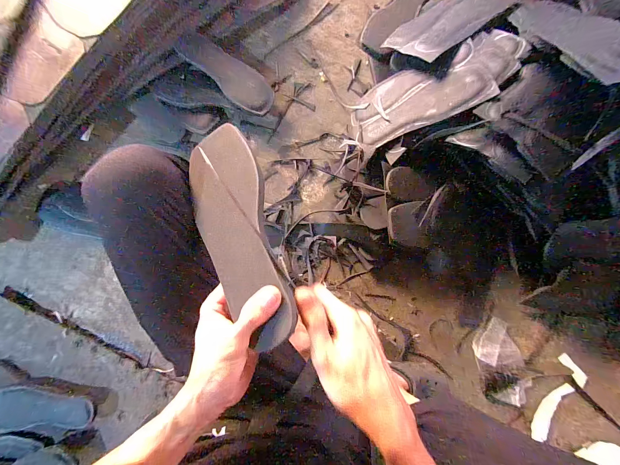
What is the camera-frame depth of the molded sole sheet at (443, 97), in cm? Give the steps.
Opposite edges: (352, 129), (529, 46)
Physical span across the line of sight: about 39.7 cm
Span in the image = sqrt((529 - 352)^2 + (129 - 46)^2) = 195 px
Focal length: about 270 px
Distance = focal length * physical span / span in the image = 270 * 39.7 / 195 = 55.0 cm
